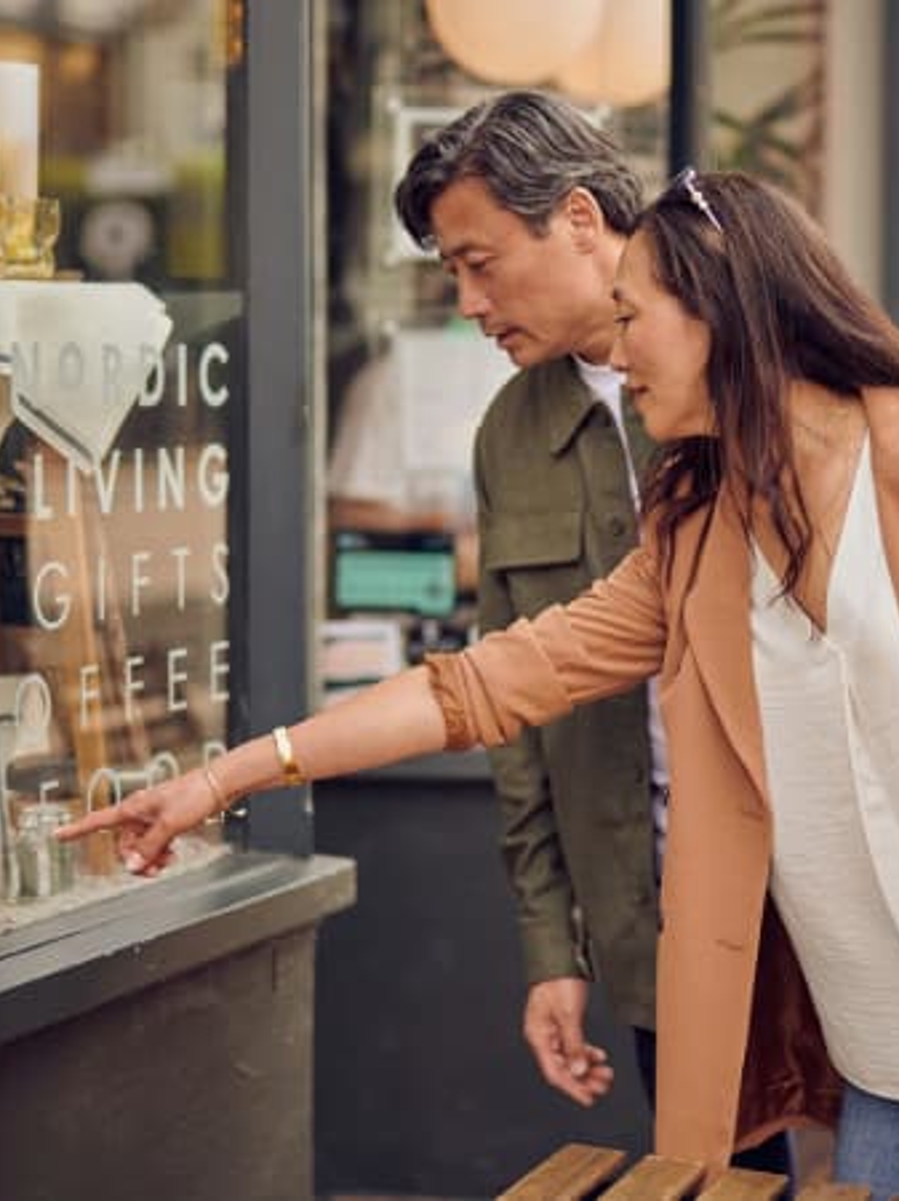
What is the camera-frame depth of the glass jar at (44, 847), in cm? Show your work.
Edge pixels: (39, 803), (48, 898)
Actual span across the line of sight ≈ 12.7 cm
Apparent span = √((48 − 39)² + (898 − 803)²) = 95 px
Focal length ≈ 2640 px
Depth = focal length × actual span / apparent span = 2640 × 12.7 / 95 = 352.9 cm
